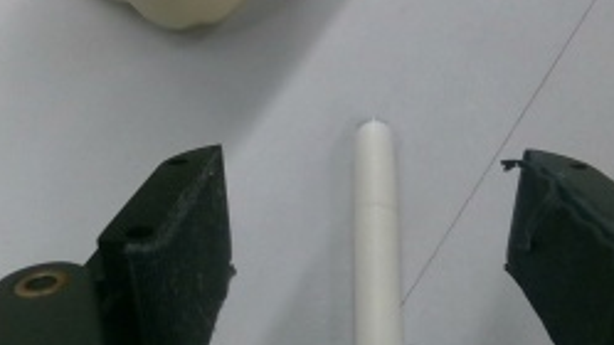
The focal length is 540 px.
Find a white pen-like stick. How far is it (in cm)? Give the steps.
Pixel: (376, 237)
Edges: (357, 328), (401, 327)
Size in pixels = sqrt((401 - 357)**2 + (328 - 327)**2) = 44 px
Real size ~ 1.3 cm
Depth = focal length * real size / size in pixels = 540 * 1.3 / 44 = 16.0 cm
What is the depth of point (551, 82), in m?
0.18
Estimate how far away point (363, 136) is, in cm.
15.9
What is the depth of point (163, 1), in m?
0.16
